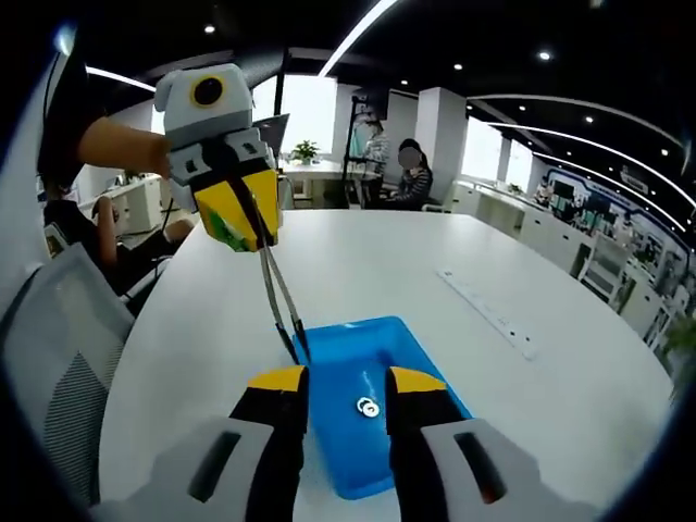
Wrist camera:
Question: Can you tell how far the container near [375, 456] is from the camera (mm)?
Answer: 150 millimeters

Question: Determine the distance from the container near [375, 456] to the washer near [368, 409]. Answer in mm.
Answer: 51 millimeters

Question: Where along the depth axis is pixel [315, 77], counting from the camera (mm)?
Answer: 3277 millimeters

